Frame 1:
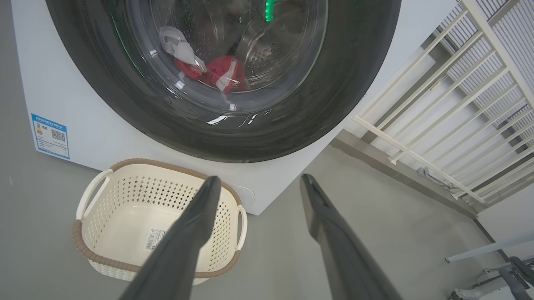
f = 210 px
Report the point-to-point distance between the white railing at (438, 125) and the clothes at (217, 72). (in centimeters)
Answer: 151.1
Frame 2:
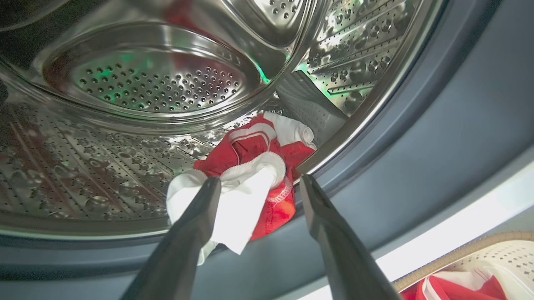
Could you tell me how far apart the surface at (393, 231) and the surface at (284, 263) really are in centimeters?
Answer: 9.2
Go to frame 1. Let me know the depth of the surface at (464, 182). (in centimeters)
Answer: 167.5
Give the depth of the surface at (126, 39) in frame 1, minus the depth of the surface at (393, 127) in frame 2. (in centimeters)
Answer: 13.7
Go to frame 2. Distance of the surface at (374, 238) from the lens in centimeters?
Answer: 14.8
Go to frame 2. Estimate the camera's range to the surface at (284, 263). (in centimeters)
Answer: 17.5
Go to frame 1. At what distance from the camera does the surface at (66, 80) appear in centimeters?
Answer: 33.2
